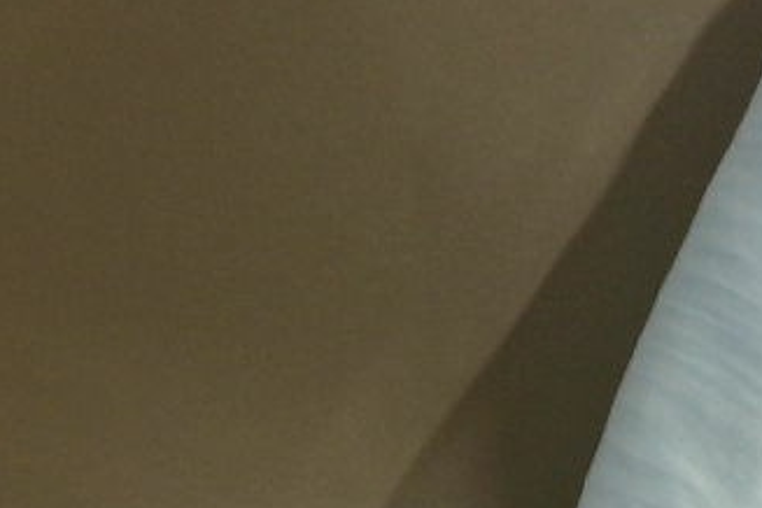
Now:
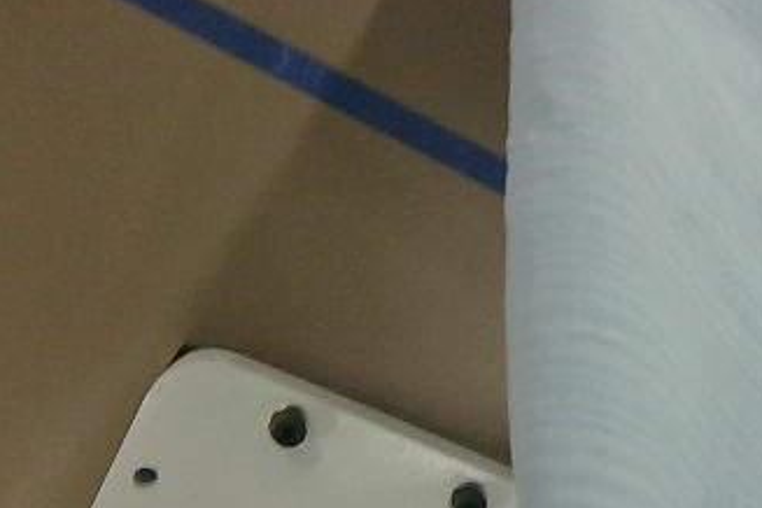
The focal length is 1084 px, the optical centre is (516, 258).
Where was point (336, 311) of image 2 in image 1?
out of view
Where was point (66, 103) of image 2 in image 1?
out of view
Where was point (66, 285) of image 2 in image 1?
out of view
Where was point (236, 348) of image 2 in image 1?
out of view
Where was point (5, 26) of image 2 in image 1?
out of view
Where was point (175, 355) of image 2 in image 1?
out of view
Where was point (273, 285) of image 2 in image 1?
out of view
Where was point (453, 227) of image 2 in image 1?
out of view
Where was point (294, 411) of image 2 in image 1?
out of view
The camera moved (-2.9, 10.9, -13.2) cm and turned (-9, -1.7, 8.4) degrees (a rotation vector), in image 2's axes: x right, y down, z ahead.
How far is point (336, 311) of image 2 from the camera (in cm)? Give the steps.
Match in image 1: out of view, so can't triangulate
Depth by eye ≈ 33.1 cm
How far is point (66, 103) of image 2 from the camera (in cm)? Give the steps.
Match in image 1: out of view, so can't triangulate
Depth by eye ≈ 29.8 cm
